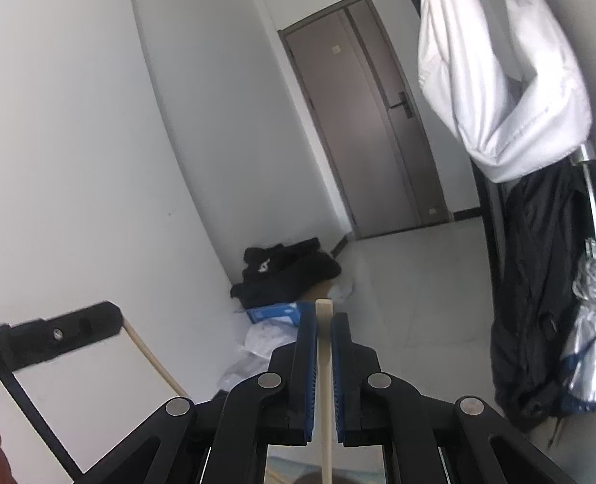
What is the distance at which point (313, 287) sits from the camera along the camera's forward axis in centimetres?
141.4

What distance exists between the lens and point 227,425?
6.3 centimetres

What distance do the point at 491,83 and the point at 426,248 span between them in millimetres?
1795

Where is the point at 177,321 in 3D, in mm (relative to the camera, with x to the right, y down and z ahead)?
(-489, 316, 1103)

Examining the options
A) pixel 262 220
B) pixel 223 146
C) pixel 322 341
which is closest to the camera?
pixel 322 341

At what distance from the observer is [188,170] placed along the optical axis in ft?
4.33

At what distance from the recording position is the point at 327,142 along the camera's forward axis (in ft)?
7.80

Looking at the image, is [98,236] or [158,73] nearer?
[98,236]

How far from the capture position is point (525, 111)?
19.8 centimetres

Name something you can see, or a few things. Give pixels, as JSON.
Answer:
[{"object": "silver umbrella", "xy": [595, 333]}]

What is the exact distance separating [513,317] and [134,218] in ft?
3.87

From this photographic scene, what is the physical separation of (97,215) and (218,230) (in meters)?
0.62

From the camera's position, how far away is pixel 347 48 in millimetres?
1957

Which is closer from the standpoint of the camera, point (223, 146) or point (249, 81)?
point (223, 146)

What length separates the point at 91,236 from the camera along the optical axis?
2.864 feet

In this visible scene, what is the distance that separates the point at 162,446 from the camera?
53 millimetres

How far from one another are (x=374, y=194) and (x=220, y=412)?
2436mm

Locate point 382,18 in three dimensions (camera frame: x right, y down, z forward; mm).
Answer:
(586, -1687, 1719)
